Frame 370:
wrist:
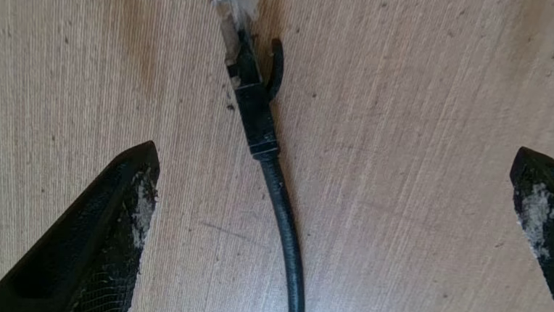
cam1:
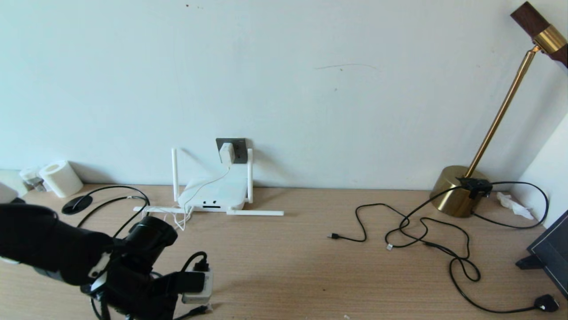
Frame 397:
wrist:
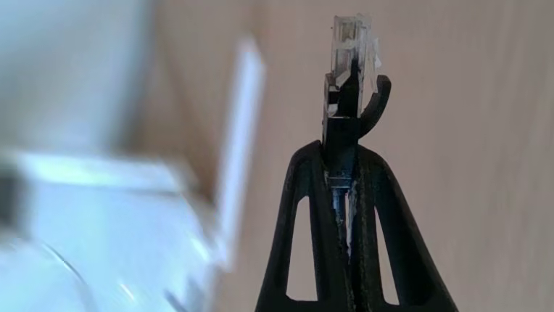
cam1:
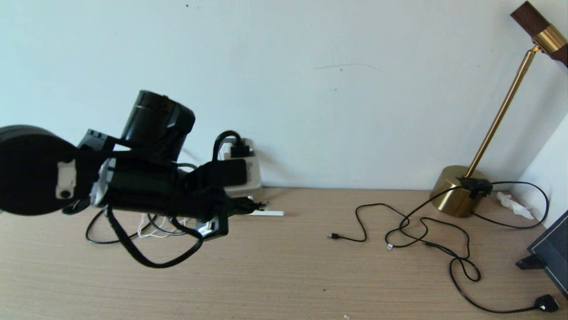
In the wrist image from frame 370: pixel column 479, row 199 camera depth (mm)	158
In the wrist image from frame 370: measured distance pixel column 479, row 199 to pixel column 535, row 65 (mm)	47
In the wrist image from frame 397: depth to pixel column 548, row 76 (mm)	295
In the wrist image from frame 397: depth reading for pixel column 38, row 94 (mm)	385
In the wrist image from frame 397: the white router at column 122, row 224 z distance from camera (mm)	440
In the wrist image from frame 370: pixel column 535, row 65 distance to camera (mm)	142
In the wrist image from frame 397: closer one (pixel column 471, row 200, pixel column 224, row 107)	pixel column 471, row 200
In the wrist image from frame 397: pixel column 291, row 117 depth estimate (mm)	392
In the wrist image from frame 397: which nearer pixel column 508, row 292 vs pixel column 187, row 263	pixel column 508, row 292
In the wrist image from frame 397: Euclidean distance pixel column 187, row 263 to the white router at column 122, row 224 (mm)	74
